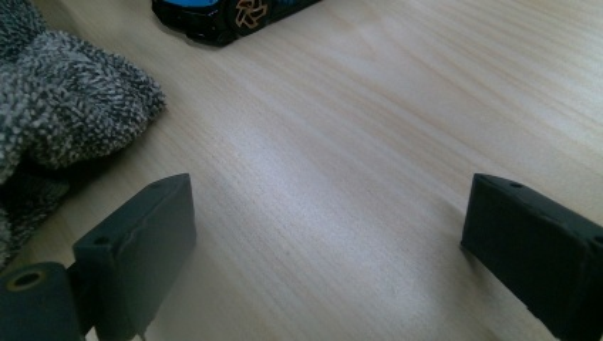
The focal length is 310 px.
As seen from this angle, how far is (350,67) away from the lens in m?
0.135

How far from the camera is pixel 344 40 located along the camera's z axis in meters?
0.143

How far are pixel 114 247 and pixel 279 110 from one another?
3.28 inches

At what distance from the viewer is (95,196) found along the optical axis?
0.108m

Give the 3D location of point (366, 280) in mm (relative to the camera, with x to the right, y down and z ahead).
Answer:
(20, 34, 94)

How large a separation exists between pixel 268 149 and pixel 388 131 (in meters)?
0.047

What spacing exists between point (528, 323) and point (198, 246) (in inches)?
3.95

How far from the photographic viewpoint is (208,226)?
102 mm

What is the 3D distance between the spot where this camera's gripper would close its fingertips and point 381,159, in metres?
0.023

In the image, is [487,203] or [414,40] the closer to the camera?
[487,203]

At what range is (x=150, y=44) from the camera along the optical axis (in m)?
0.144

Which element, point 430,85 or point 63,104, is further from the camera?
point 430,85

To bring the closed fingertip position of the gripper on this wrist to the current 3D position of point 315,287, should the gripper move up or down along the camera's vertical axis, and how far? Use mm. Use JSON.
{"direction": "down", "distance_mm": 29}

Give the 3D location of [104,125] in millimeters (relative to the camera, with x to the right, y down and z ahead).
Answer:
(-63, -14, 98)

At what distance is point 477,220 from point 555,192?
0.048 m

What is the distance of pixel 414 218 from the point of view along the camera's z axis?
0.337ft

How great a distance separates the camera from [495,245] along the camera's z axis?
76 millimetres

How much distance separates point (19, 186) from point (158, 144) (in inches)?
1.72

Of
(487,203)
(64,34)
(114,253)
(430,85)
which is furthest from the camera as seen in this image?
(430,85)

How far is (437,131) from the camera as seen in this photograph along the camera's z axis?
0.119 meters

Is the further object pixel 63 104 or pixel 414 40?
pixel 414 40

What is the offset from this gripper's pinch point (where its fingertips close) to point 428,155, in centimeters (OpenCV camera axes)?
(3.8, -1.2, 0.1)

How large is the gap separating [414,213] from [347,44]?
0.275 feet

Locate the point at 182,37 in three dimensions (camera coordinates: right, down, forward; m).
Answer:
(-0.056, -0.063, 0.146)

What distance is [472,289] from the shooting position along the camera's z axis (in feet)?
0.302

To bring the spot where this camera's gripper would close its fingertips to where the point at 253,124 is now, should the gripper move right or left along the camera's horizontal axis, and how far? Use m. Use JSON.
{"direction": "left", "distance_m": 0.027}

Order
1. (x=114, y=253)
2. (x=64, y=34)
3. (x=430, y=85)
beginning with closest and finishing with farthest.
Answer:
(x=114, y=253) → (x=64, y=34) → (x=430, y=85)
